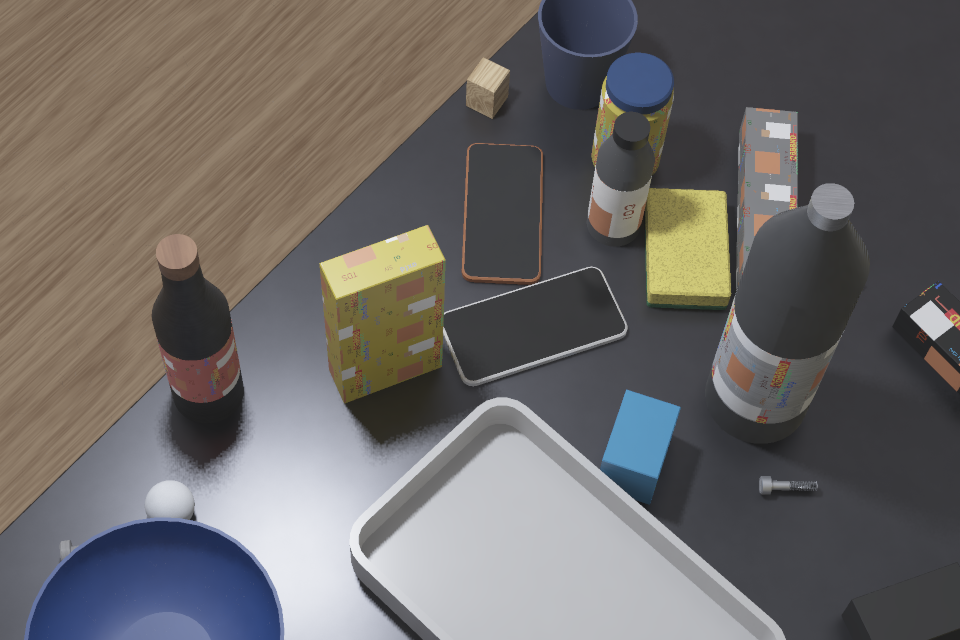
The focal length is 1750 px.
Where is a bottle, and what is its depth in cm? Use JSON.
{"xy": [621, 182], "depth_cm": 147.6}
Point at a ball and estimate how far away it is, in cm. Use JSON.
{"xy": [170, 501], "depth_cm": 139.3}
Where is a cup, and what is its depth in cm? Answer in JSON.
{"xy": [583, 36], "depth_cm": 164.2}
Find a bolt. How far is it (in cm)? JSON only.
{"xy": [784, 485], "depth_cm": 144.9}
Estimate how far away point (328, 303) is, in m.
1.37
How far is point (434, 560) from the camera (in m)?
1.42
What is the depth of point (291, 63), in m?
2.65
